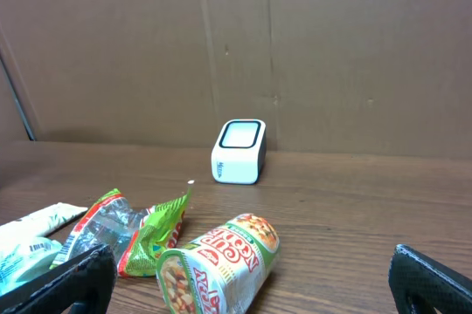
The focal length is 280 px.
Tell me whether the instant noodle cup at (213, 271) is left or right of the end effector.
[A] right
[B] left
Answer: B
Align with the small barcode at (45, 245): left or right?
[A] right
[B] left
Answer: B
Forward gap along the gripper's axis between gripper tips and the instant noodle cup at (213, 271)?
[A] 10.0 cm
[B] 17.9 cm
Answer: A
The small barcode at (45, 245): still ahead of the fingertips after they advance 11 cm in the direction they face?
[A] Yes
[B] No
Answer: A
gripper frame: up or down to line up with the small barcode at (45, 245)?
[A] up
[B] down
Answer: B
